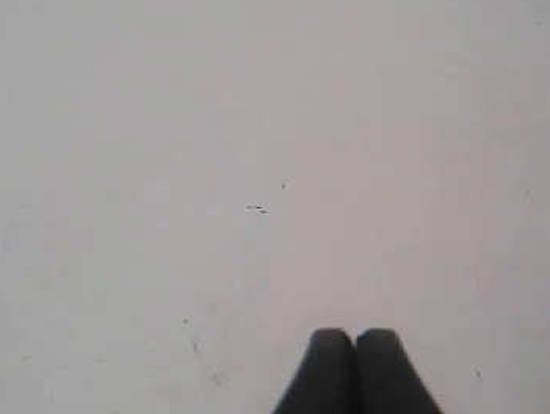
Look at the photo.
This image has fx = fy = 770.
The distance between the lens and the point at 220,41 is forty-one centimetres.
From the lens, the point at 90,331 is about thirty centimetres away.
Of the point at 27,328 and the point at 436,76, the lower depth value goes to the point at 27,328.
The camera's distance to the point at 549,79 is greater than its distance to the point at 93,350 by six centimetres.
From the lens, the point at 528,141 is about thirty-two centimetres away.
